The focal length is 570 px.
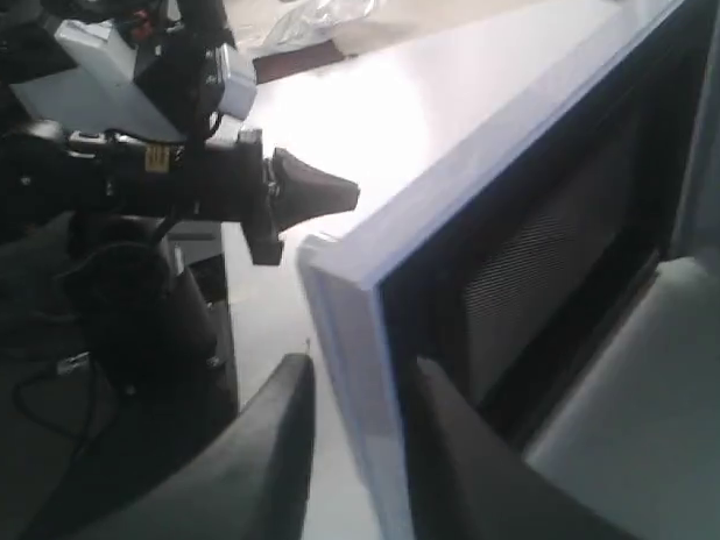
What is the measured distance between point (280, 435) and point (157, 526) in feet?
0.083

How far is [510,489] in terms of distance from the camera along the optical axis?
0.236ft

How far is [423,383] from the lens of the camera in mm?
101

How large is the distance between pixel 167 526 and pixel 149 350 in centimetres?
43.5

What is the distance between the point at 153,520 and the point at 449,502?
3.6cm

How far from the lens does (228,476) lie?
7.4cm

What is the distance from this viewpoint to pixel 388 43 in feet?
3.272

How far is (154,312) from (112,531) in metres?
0.410

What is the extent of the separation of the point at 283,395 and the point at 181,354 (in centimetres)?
41.0

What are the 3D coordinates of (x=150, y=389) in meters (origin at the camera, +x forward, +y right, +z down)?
(0.491, -0.176, 0.100)

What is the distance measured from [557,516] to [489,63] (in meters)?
0.880

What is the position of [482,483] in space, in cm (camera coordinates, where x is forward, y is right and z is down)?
(7.3, 1.5, 2.7)

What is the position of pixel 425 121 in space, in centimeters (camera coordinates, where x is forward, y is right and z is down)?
(77.1, 8.9, -20.1)

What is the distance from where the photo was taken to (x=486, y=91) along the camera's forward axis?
2.600ft

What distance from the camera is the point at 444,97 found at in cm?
80.9

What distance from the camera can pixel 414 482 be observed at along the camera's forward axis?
0.104m

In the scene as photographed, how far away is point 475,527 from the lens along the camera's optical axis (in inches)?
2.47

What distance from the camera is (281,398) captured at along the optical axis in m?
0.096
